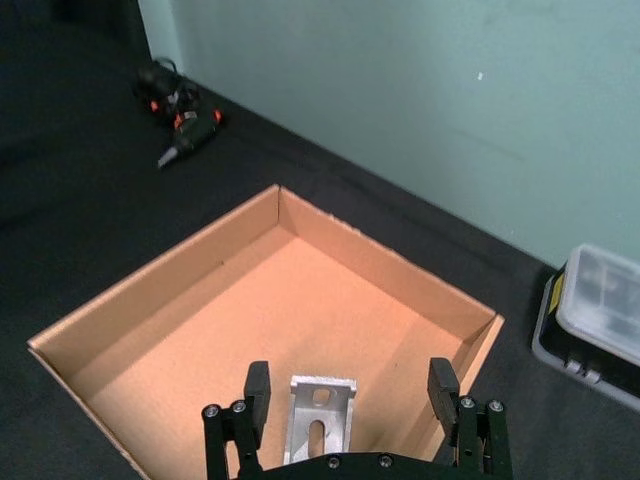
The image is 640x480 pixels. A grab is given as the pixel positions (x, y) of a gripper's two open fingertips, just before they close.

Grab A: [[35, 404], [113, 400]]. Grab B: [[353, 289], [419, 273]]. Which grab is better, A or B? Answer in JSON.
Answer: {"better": "B", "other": "slips"}

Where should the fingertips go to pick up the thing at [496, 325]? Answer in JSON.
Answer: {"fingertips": [[34, 427], [111, 380]]}

